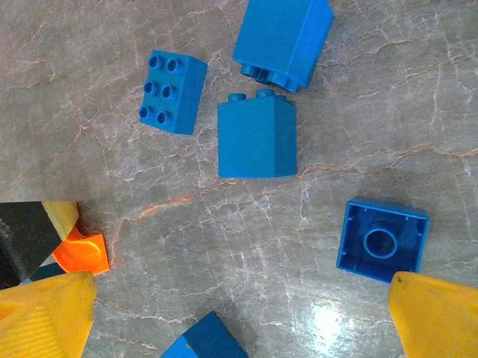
Question: Suppose the picture is reflected across a vertical line. Would the studded blue brick at <176, 74> then sit to the right or left of the blue lego at <282, 35>?
Answer: right

Question: Sweeping your eyes across this photo in one direction, from which side, right or left, should you start so that the studded blue brick at <176, 74> is seen before the blue lego at <282, 35>?
Answer: left

